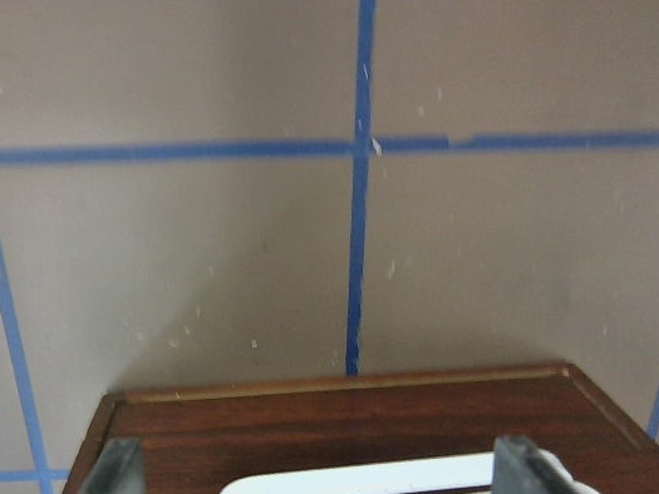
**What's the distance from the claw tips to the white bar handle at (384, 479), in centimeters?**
15.8 cm from the fingertips.

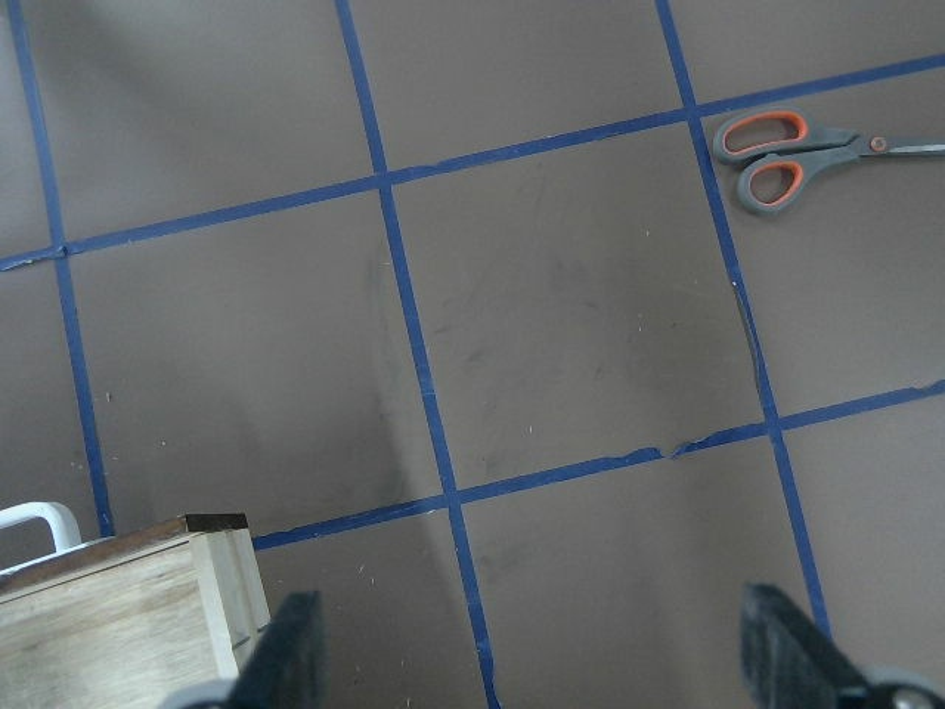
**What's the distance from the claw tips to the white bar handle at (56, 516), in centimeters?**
30.1 cm from the fingertips.

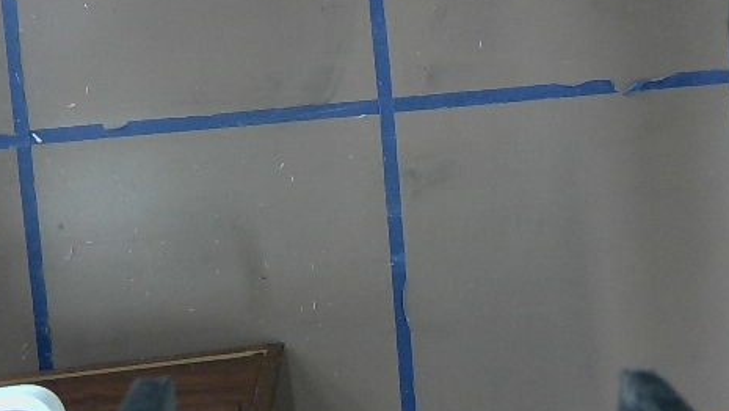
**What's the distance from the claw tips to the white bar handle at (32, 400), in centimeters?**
27.7 cm from the fingertips.

